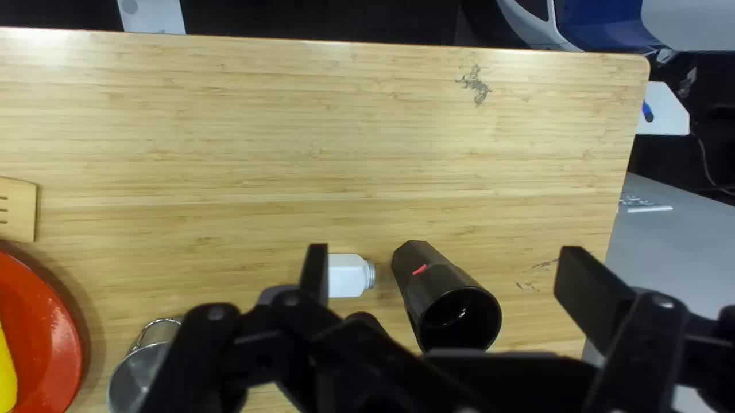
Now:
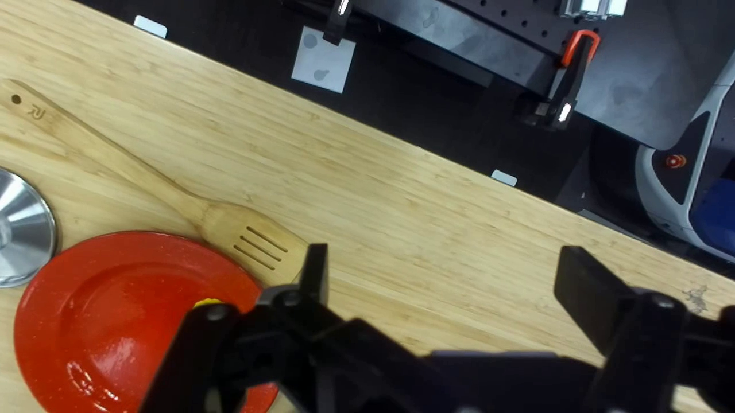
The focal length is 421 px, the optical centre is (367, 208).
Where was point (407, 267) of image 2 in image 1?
[151, 166]
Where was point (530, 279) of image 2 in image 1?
[291, 128]
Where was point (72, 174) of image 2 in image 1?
out of view
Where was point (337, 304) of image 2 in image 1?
[103, 233]
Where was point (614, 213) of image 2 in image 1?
hidden
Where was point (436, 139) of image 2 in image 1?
hidden
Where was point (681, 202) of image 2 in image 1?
[546, 18]
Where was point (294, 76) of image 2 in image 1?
hidden
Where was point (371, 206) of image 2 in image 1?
[68, 115]
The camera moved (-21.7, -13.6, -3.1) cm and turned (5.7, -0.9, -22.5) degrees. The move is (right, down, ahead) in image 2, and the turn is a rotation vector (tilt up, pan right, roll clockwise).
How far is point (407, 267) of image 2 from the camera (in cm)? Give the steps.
Match in image 1: (151, 166)
Lens distortion: small
With the camera's turn undone = (151, 166) rotated by (-5.7, 0.9, 22.5) degrees = (186, 131)
Shift in x = 186 − 407 = -221 px
Pixels from centre = 186 − 367 = -181 px
Depth = (focal length × move right − pixels from centre × move ahead) ÷ shift = (421 × (-21.7) − (-181) × (-3.1)) ÷ (-221) = (-9135.7 − 561.1) ÷ (-221) = -9696.8 ÷ (-221) = 43.9 cm
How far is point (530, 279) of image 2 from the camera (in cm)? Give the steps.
Match in image 1: (291, 128)
Lens distortion: small
With the camera's turn undone = (291, 128) rotated by (-5.7, 0.9, 22.5) degrees = (327, 149)
Shift in x = 327 − 530 = -203 px
Pixels from centre = 327 − 367 = -40 px
Depth = (focal length × move right − pixels from centre × move ahead) ÷ shift = (421 × (-21.7) − (-40) × (-3.1)) ÷ (-203) = (-9135.7 − 124) ÷ (-203) = -9259.7 ÷ (-203) = 45.6 cm
